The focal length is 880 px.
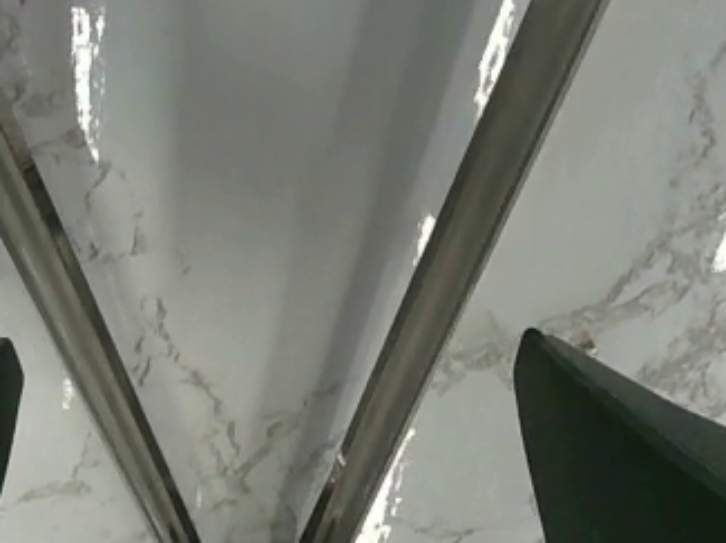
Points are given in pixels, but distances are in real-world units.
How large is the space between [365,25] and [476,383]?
0.269 ft

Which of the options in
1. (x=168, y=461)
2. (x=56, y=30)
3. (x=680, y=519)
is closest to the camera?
(x=680, y=519)

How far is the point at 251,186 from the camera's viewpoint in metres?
0.156

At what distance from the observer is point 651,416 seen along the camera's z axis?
0.366 feet

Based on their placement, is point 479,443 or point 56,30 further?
point 479,443

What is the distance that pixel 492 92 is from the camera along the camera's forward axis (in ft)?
0.497

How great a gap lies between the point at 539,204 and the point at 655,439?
0.227ft

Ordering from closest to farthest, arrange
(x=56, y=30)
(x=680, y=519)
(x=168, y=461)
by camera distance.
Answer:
(x=680, y=519) → (x=56, y=30) → (x=168, y=461)

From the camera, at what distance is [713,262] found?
0.178 meters

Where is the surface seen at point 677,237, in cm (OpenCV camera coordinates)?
(5.9, -0.7, 17.3)

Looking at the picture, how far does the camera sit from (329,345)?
7.00 inches

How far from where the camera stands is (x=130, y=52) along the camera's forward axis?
0.139 m

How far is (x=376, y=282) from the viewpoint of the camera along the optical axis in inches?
6.71

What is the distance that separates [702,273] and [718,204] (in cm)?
1.6

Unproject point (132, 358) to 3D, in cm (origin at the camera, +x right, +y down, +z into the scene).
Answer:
(-4.7, 1.8, 17.4)

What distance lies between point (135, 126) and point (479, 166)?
60 millimetres

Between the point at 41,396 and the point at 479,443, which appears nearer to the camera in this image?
the point at 41,396

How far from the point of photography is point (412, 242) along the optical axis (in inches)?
6.55

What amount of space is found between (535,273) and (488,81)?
0.042 meters

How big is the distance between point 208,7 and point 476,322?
82 millimetres

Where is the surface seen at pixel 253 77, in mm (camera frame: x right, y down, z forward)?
(-18, -32, 144)

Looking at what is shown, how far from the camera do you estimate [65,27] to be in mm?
135

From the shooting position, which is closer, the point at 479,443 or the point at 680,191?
the point at 680,191
